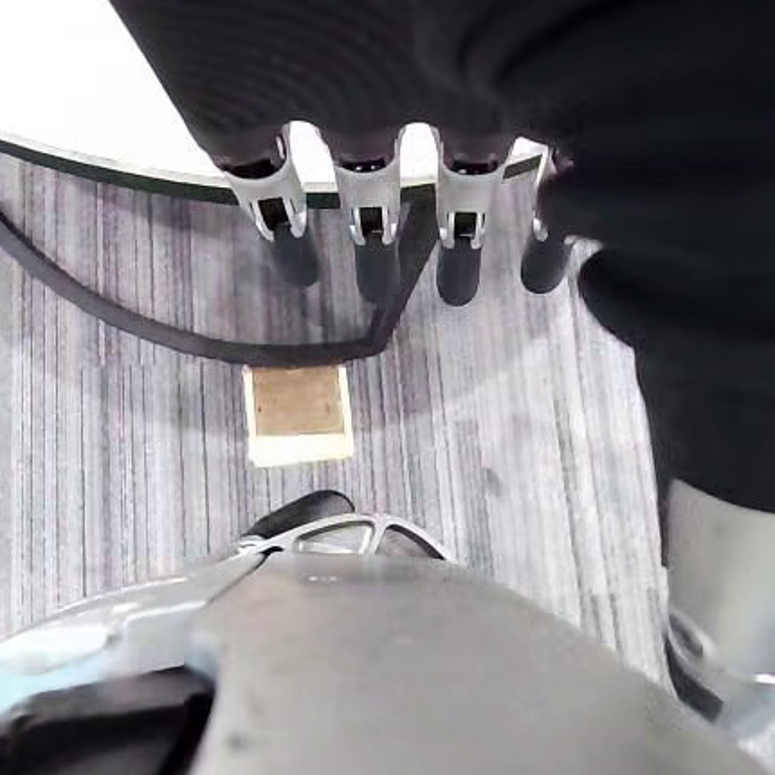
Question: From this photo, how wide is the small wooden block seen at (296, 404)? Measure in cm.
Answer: 10.1 cm

